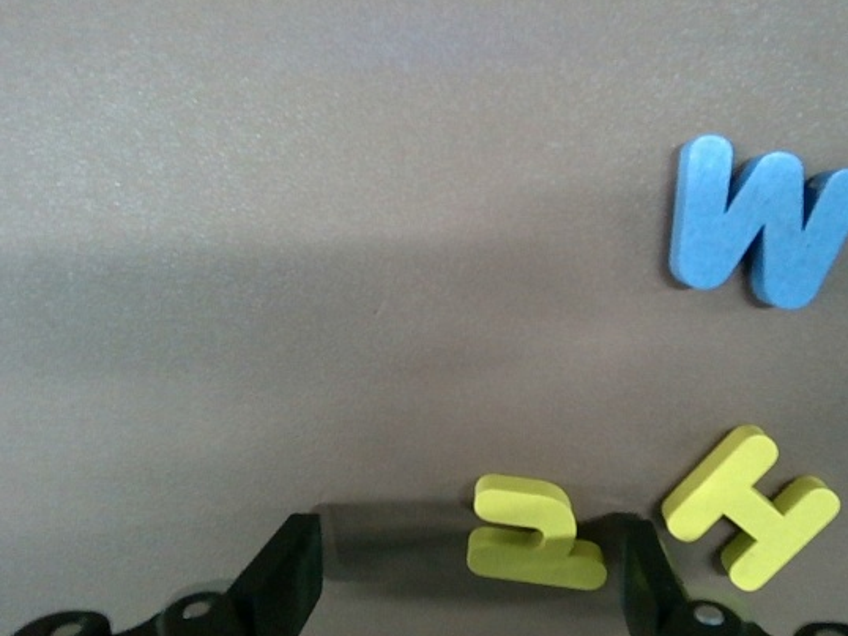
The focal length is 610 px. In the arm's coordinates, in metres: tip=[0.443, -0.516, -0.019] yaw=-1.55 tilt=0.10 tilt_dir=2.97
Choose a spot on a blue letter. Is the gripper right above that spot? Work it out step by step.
Blue letter: at (799, 223)
Going straight down, the gripper lands at: (471, 556)
Offset right in the picture ≈ 0.073 m
Offset up in the picture ≈ 0.089 m
Picture right, in the arm's axes = (cos(yaw), sin(yaw)) = (cos(-1.55), sin(-1.55)) = (0.021, -1.000)
Picture up, in the arm's axes = (-sin(yaw), cos(yaw)) = (1.000, 0.021)
Move = offset right × picture right + offset up × picture up = 0.073 × (0.021, -1.000) + 0.089 × (1.000, 0.021) = (0.091, -0.071) m
Goal = tip + move = (0.443, -0.516) + (0.091, -0.071) = (0.534, -0.587) m
Length of the move = √(0.091² + (-0.071)²) = 0.115 m
Lined up (within 0.02 m)? 0.115 ≥ 0.02, so no
